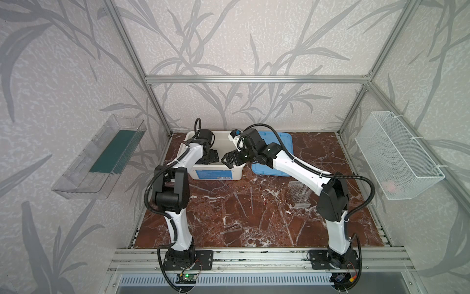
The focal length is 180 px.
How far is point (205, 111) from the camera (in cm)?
116.0
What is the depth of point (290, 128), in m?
1.272
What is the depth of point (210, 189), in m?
0.967
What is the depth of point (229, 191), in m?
0.960
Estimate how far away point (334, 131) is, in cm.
128.1
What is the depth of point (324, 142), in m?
1.180
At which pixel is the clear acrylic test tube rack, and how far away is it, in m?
(296, 188), 0.940 m
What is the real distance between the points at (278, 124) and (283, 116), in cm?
7.0
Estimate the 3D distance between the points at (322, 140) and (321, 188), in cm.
76.9
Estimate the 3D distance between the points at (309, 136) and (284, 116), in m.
0.216
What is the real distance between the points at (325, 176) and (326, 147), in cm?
70.7
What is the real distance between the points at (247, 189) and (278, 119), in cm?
53.0
